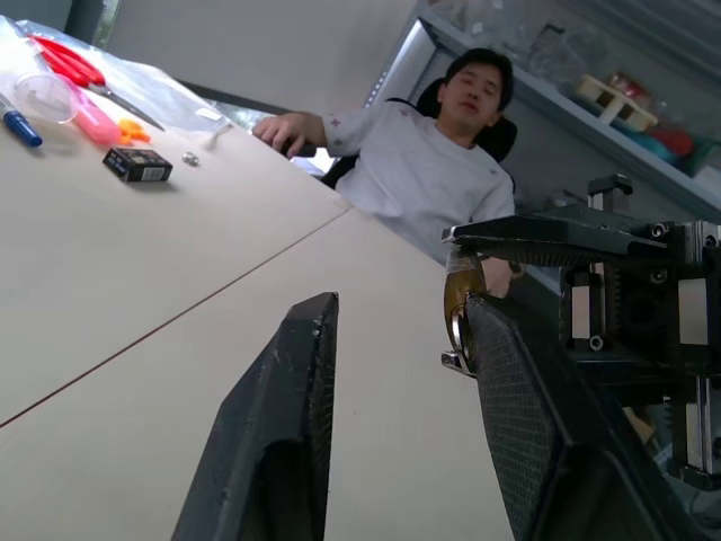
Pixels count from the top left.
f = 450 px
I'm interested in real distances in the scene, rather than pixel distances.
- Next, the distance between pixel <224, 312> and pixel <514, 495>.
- 0.256m
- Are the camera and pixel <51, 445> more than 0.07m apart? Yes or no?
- yes
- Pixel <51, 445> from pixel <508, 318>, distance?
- 0.186m
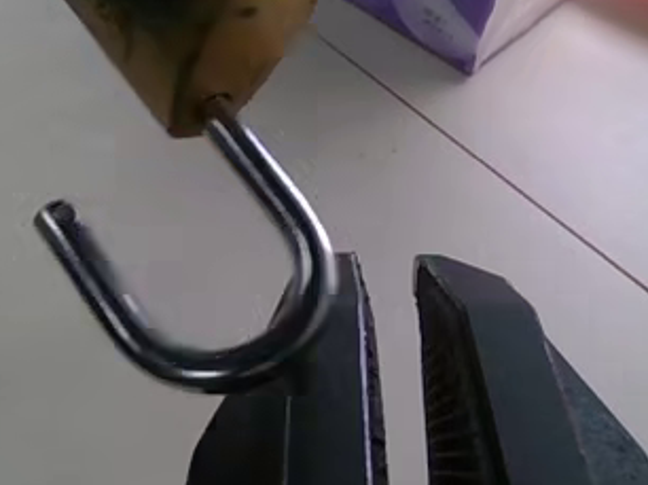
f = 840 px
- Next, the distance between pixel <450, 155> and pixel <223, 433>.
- 0.264m
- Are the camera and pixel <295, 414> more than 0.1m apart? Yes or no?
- no
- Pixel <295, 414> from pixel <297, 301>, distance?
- 0.010m
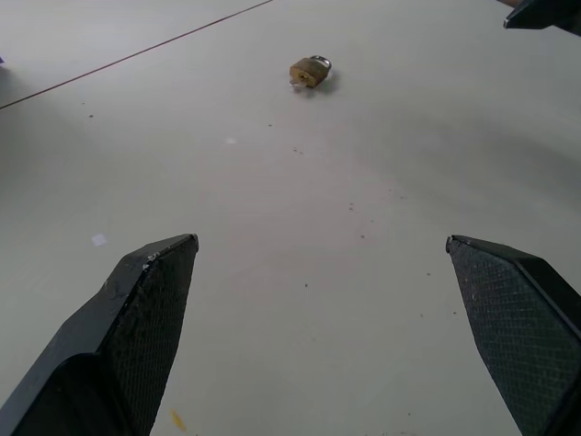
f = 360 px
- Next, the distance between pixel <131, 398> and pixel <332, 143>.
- 0.214m
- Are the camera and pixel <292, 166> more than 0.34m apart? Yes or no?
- no
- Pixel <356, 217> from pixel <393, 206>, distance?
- 0.029m
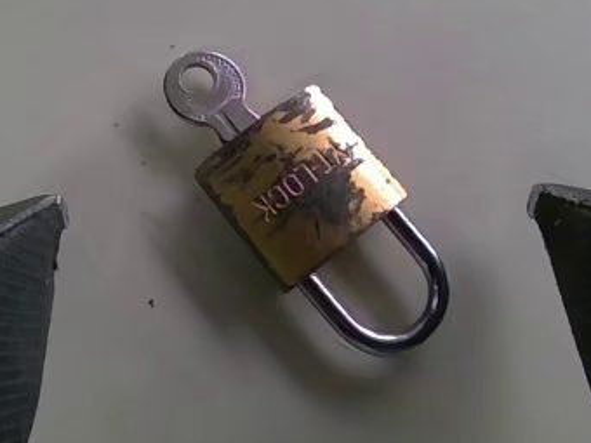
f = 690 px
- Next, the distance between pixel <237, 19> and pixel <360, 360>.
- 0.063m
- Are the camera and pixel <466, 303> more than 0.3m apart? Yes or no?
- no
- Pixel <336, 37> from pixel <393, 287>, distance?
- 0.046m
